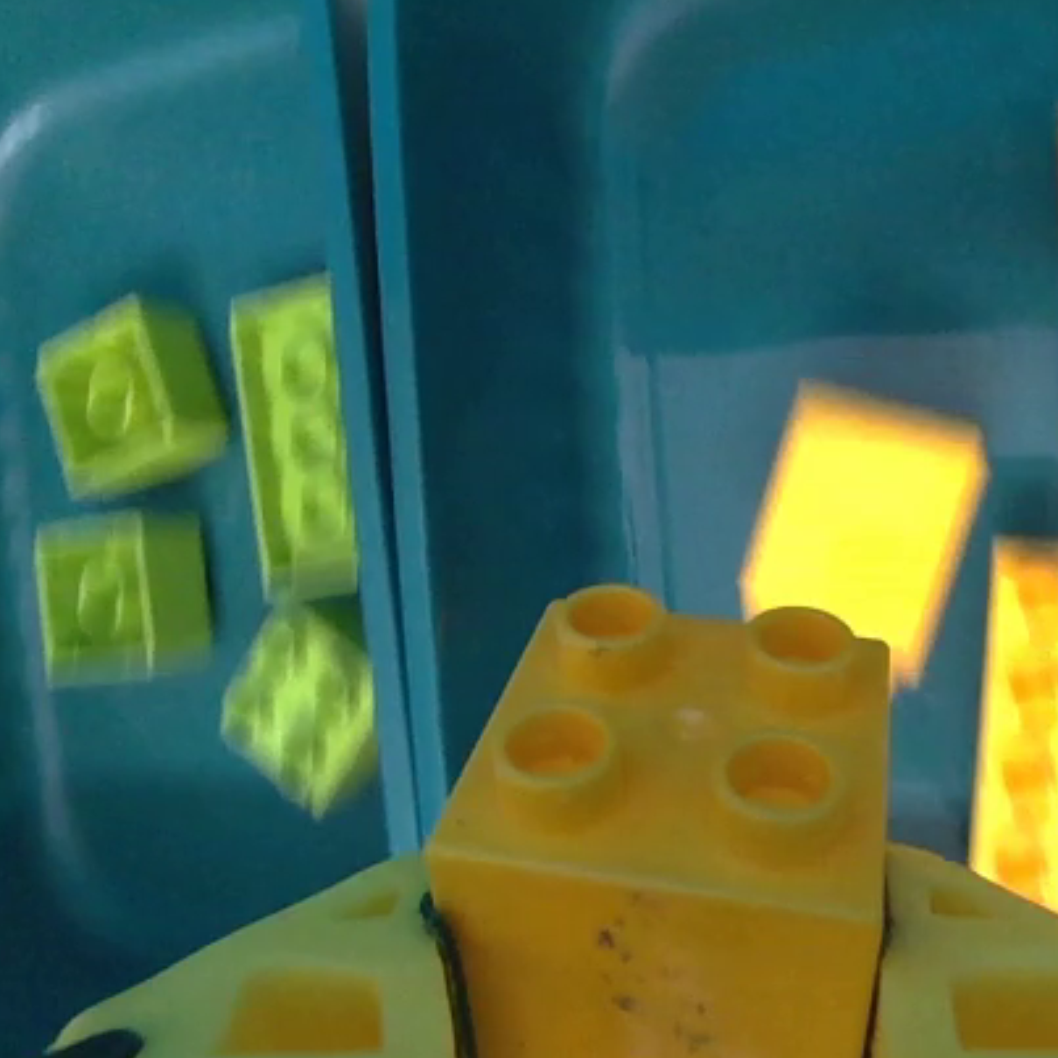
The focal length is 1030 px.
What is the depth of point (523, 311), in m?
0.20
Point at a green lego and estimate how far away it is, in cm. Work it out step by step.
Position in the image: (135, 413)
Edge pixels: (49, 418), (210, 370)
Span in the image = sqrt((210 - 49)**2 + (418 - 370)**2) = 168 px
Real span ~ 3.8 cm
Depth = focal length * real span / span in the image = 1030 * 3.8 / 168 = 23.3 cm
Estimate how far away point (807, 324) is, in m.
0.21
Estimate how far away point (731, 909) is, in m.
0.07
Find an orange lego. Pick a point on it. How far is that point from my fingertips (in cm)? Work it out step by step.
Where the fingertips would meet: at (670, 917), depth ~ 9.3 cm
Orange lego: at (655, 854), depth ~ 7.1 cm
Ahead = object depth - fingertip depth = 7.1 - 9.3 = -2.2 cm
Right of the fingertips ~ -0.1 cm
Down from the fingertips ~ -1.3 cm
Total distance = sqrt(ahead**2 + right**2 + down**2) = sqrt((-2.2)**2 + (-0.1)**2 + (-1.3)**2) = 2.6 cm
